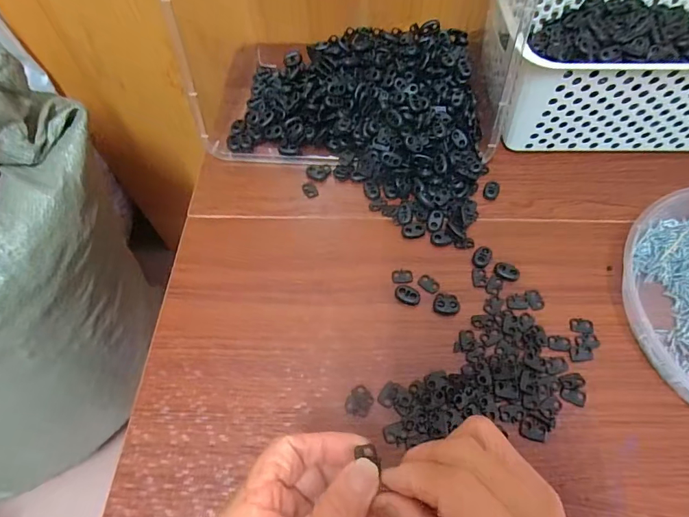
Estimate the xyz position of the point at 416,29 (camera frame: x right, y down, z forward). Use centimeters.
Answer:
(8.2, -25.8, 47.9)

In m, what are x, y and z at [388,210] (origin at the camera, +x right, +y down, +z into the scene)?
(0.043, -0.046, 0.412)

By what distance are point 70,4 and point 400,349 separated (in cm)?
60.2

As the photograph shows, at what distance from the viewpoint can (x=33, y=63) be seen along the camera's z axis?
60.4 cm

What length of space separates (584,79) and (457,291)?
0.21 metres

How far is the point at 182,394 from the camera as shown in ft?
1.09

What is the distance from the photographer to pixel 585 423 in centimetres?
30.7

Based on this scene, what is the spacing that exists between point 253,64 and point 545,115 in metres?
0.34

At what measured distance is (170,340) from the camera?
0.35 metres

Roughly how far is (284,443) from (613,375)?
0.849 feet

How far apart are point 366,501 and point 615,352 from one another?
0.798 ft

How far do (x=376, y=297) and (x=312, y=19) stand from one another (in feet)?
1.28

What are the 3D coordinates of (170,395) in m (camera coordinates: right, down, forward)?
(-0.132, 0.104, 0.330)

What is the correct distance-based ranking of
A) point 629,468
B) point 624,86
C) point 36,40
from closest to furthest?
point 629,468 → point 624,86 → point 36,40

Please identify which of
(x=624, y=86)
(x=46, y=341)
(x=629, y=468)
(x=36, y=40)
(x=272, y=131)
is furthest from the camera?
(x=36, y=40)

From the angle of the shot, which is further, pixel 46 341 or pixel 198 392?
pixel 46 341

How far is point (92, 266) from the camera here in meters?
0.53

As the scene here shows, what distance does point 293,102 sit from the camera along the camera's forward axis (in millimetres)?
463

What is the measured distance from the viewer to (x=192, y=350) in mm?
345

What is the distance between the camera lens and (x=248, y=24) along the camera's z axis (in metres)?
0.56

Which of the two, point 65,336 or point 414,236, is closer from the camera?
point 414,236

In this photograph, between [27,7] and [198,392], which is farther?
[27,7]

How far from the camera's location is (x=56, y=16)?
566mm
